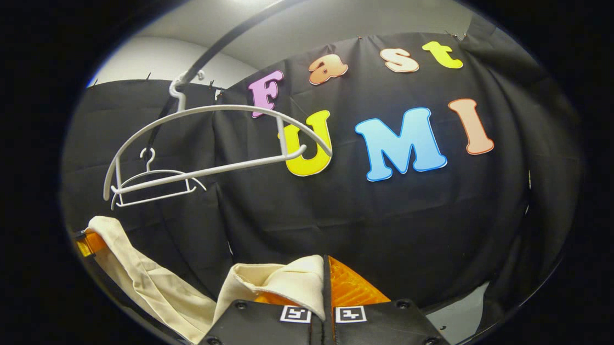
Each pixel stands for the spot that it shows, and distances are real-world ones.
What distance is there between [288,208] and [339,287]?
0.72 m

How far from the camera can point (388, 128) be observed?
0.65m

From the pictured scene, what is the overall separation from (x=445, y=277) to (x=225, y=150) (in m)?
1.48

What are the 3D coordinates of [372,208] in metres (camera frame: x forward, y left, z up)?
(0.641, -0.256, -0.159)

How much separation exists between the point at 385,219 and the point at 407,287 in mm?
419

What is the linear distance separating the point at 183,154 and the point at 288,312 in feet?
3.76

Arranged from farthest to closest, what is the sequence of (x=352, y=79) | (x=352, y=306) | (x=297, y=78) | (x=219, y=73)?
(x=219, y=73), (x=297, y=78), (x=352, y=79), (x=352, y=306)

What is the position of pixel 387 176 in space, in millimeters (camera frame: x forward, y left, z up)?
(630, -312, -13)

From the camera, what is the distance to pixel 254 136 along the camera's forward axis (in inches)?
38.92

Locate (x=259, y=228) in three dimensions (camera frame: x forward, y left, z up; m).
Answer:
(0.846, 0.254, -0.322)

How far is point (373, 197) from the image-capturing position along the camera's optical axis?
25.37 inches

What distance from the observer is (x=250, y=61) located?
208.9 centimetres

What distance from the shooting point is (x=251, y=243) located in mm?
857

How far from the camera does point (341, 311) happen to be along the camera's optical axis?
0.06 m

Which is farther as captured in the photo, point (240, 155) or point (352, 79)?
point (240, 155)

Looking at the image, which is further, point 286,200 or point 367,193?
point 286,200

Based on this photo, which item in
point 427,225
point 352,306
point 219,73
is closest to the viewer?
point 352,306

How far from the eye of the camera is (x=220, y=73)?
1849mm

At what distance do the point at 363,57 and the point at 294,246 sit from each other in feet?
3.82

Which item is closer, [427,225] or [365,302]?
[365,302]

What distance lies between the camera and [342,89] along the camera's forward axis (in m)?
0.77

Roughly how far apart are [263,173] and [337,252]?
55.9cm

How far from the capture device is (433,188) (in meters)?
0.54
